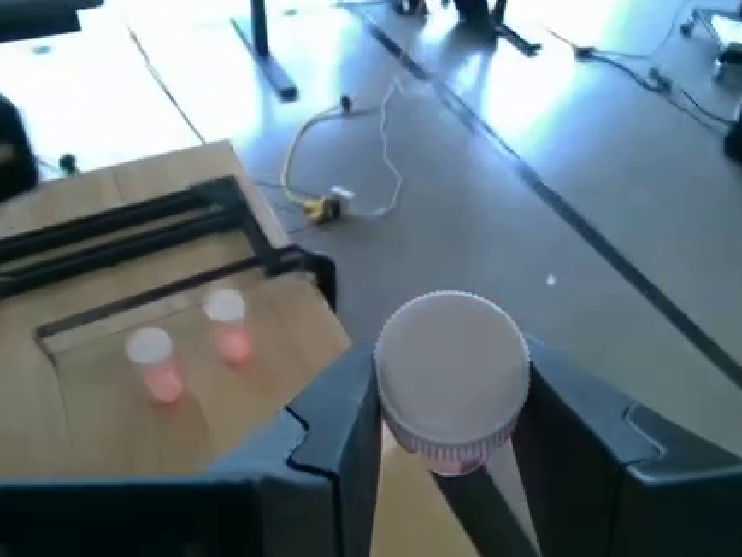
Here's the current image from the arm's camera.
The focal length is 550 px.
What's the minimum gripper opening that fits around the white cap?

0.027 m.

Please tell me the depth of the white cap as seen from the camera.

0.090 m.

